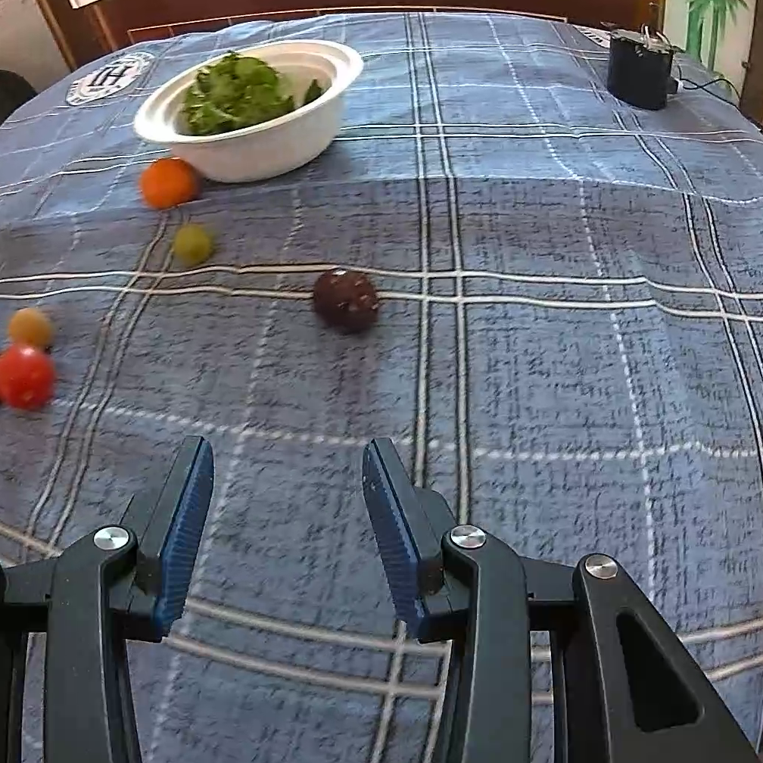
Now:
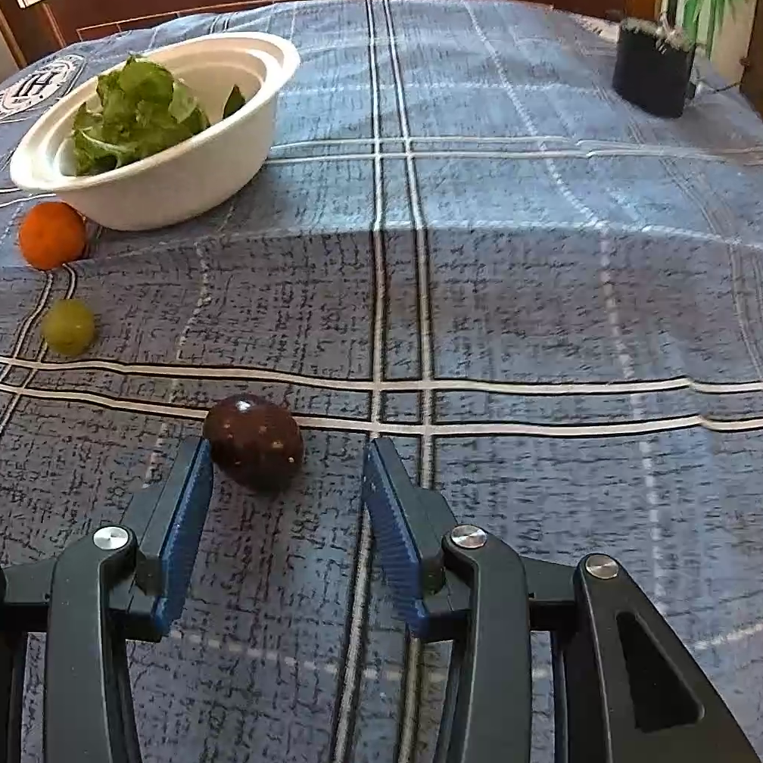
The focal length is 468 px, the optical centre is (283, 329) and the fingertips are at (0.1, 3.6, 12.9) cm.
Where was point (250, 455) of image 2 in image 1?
[346, 302]
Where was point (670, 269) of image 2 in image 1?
[633, 209]
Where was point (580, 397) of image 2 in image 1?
[565, 285]
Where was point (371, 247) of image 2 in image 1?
[417, 190]
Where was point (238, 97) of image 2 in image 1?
[316, 88]
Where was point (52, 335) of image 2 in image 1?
[183, 247]
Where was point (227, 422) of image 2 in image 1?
[332, 280]
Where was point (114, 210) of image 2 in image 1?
[222, 166]
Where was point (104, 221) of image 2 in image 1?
[211, 174]
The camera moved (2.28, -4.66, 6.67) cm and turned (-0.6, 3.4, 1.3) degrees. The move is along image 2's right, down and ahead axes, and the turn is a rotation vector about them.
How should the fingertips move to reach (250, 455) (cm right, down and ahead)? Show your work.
In image 1: (346, 302)
Lens distortion: small
Corrected for the turn = (346, 302) rotated by (0.6, -3.4, -1.3) degrees = (317, 296)
Shift in y = 296 - 455 = -159 px
Pixels from centre = 296 - 329 = -33 px
Depth = (focal length * move down - pixels from centre * move ahead) / shift = (468 * (-4.66) - (-33) * 6.67) / (-159) = (-2180.88 - (-220.11)) / (-159) = -1960.77 / (-159) = 12.3 cm
Right of the camera = (x - centre x) * depth / focal length = (250 - 283) * 12.3 / 468 = -0.9 cm
Down from the camera = (y - centre y) * depth / focal length = (455 - 329) * 12.3 / 468 = 3.3 cm
From the fingertips = (right, down, depth) - fingertips = (-0.9, 3.3, 12.3) - (0.1, 3.6, 12.9) = (-1.0, -0.3, -0.6) cm
Between the fingers? yes
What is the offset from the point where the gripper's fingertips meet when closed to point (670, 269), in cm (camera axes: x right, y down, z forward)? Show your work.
In image 1: (633, 209)
Lens distortion: too large to triangulate
Estimated depth: about 13.4 cm
Right of the camera: about 15.0 cm
Down from the camera: about -2.3 cm
From the fingertips = (right, down, depth) - fingertips = (15.0, -2.3, 13.4) - (0.1, 3.6, 12.9) = (14.9, -5.9, 0.5) cm
Between the fingers? no
